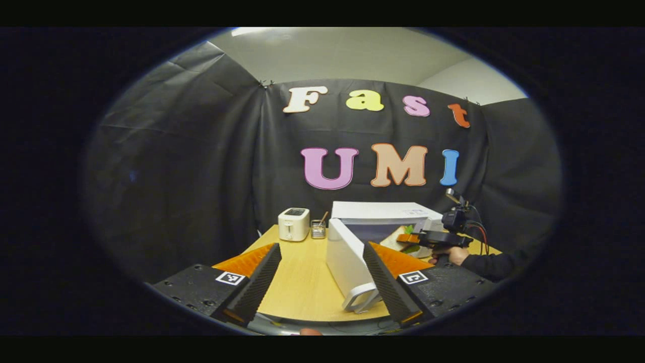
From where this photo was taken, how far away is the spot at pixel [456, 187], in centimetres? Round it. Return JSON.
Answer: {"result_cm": 80}
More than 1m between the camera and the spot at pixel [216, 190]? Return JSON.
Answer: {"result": false}
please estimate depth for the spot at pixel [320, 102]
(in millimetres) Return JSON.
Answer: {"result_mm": 817}
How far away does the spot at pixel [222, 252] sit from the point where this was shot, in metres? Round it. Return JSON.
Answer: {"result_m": 0.69}
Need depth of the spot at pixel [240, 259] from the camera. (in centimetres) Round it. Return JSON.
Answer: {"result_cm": 10}
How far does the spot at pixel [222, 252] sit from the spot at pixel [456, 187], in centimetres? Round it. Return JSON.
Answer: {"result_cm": 151}
